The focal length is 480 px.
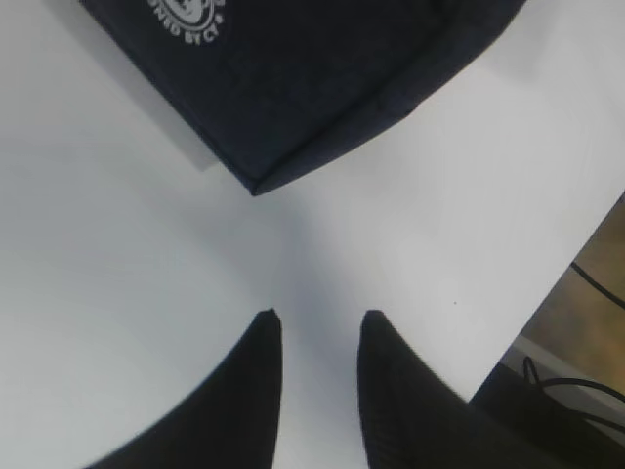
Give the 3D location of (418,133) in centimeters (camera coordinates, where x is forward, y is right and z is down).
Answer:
(26.8, 5.9, -4.7)

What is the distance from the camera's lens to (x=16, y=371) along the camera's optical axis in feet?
0.66

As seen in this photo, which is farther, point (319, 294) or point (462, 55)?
point (319, 294)

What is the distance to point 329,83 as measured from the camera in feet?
0.44

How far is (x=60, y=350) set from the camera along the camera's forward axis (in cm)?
20.5

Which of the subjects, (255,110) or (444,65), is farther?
(255,110)

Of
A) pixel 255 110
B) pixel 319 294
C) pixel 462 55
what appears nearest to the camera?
pixel 462 55

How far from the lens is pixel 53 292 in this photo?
0.21 m

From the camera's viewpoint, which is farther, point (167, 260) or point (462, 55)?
point (167, 260)

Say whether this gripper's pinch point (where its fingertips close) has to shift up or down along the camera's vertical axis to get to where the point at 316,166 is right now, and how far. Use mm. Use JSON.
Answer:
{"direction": "up", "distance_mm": 53}

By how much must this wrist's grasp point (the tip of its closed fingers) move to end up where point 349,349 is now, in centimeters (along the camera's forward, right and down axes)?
(12.7, 1.6, 3.2)

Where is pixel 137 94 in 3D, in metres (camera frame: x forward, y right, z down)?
(0.221, -0.080, -0.057)

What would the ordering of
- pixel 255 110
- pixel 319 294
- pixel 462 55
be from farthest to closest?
pixel 319 294
pixel 255 110
pixel 462 55

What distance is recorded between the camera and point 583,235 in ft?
0.98

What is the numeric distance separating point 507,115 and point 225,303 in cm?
19.6

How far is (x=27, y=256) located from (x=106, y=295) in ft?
0.12

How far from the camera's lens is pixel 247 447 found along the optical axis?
0.215 ft

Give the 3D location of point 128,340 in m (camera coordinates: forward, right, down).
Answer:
(0.214, -0.081, 0.054)

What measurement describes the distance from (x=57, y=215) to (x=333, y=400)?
156mm

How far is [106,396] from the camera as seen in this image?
21.0 cm

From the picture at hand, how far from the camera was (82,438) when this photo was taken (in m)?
0.21

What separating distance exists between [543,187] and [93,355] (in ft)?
0.85

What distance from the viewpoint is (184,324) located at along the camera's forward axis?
0.726 feet

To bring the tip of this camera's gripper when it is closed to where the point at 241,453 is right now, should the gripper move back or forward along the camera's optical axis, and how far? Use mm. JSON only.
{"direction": "back", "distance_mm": 56}

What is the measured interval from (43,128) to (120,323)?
0.09 metres

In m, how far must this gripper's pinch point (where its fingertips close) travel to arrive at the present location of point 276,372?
0.02

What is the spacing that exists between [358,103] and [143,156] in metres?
0.13
